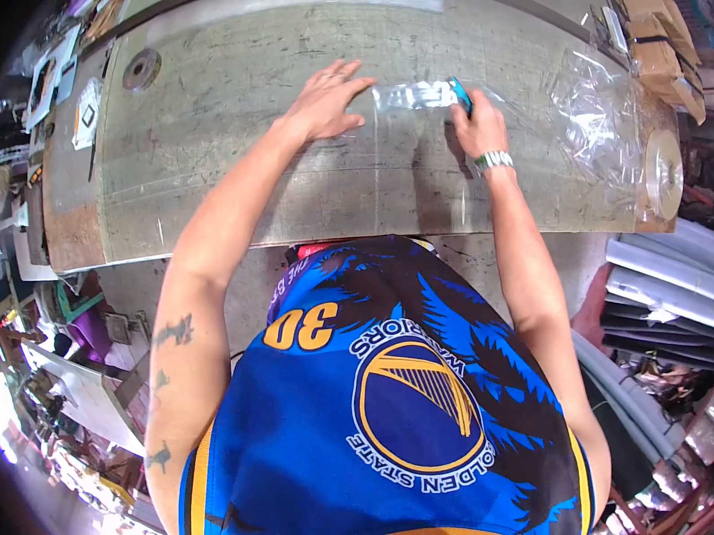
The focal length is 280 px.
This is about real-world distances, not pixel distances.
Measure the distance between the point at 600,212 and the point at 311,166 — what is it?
73.2 centimetres

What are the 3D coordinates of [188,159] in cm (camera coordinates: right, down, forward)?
(-31.4, -19.4, 40.8)

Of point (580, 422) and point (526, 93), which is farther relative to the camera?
point (526, 93)

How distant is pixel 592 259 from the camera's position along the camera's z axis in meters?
1.43

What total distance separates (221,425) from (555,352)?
0.33 metres

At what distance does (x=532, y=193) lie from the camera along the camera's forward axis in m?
0.48

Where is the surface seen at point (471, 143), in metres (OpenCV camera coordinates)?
(0.157, -0.176, 0.333)

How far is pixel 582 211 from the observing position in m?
0.51

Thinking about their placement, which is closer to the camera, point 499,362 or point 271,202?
point 499,362

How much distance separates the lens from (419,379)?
0.18 m

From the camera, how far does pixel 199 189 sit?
422 millimetres

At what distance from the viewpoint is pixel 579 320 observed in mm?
1690

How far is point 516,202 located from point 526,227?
3.7 cm

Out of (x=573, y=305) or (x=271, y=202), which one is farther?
(x=573, y=305)

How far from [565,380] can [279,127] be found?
0.45 meters

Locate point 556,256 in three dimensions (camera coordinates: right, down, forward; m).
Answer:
(1.259, -0.069, 1.406)

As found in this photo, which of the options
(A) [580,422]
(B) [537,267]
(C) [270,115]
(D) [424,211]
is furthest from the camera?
(D) [424,211]

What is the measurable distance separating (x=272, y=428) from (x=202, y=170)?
44.4cm

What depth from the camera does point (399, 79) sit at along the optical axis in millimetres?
400

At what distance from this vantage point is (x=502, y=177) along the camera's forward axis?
0.32 meters

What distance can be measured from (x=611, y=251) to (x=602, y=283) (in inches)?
13.05

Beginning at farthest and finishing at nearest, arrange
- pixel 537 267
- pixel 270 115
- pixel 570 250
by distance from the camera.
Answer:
pixel 570 250, pixel 270 115, pixel 537 267

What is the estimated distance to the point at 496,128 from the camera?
1.039ft
